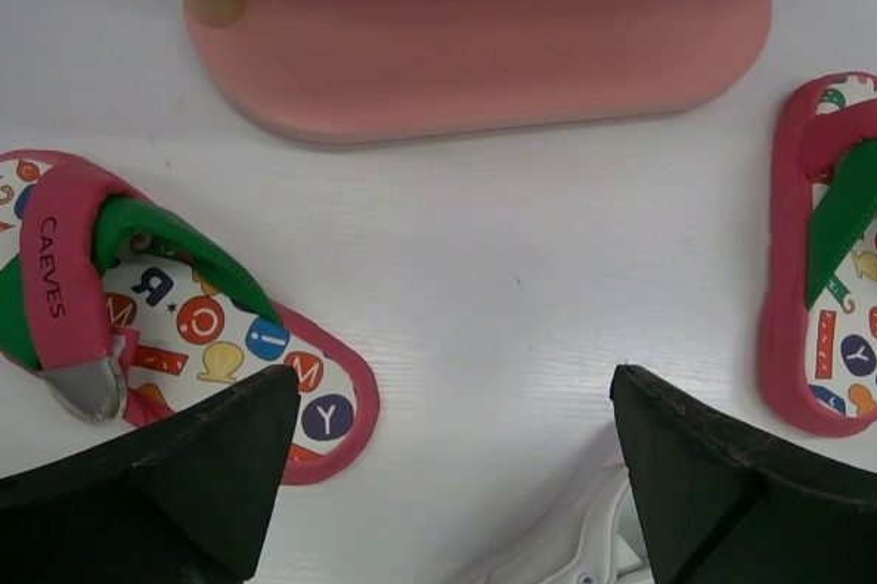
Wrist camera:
Prompt: Camera's-eye view: which sideways move, right or left, would risk hitting the flip-flop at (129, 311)?
Response: left

Prompt: After a vertical flip of this frame, where would the flip-flop appear: right or left?
Response: left

